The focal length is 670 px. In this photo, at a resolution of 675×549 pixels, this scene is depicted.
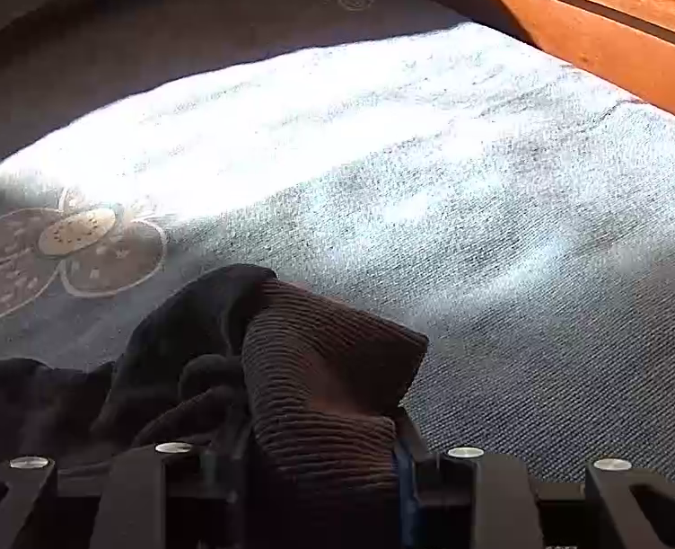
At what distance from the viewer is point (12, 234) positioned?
365mm

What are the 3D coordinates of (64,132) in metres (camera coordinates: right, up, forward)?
(-0.202, 0.105, 0.460)

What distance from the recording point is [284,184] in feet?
1.108

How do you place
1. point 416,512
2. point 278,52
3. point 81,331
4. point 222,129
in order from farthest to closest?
point 278,52
point 222,129
point 81,331
point 416,512

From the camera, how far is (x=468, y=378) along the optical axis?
21.5 centimetres

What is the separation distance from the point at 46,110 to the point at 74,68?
8.5 centimetres

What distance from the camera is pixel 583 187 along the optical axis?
0.282 metres

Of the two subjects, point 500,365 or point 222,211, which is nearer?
point 500,365

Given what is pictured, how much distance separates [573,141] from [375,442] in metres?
0.240

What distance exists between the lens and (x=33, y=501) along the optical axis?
77 mm

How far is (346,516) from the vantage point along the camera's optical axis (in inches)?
4.33

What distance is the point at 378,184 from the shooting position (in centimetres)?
31.8

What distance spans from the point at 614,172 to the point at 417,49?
0.638 ft

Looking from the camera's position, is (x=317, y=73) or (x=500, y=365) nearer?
(x=500, y=365)

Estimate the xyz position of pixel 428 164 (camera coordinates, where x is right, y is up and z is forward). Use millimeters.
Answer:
(44, 53, 322)

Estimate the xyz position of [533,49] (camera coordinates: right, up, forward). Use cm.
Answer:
(12.8, 14.5, 40.5)

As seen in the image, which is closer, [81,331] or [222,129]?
[81,331]

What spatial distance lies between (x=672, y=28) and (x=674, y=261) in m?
0.142

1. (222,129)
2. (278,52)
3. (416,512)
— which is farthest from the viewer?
(278,52)

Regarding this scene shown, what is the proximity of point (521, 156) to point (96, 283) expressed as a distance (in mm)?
213

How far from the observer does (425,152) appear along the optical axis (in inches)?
13.09

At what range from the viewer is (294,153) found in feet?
1.180

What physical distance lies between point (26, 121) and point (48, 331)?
11.21 inches
